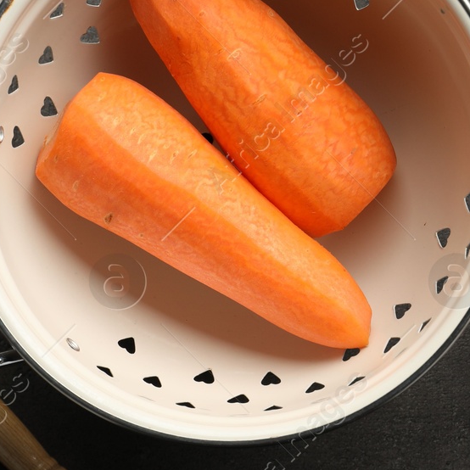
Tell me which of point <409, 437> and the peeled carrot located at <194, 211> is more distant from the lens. point <409, 437>
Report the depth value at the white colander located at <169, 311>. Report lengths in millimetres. approx. 343 mm
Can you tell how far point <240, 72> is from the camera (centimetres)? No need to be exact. approx. 32 cm
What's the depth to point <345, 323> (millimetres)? approx. 322 mm
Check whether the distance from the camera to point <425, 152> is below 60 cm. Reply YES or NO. YES
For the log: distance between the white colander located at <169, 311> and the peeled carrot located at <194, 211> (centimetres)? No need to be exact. approx. 5 cm
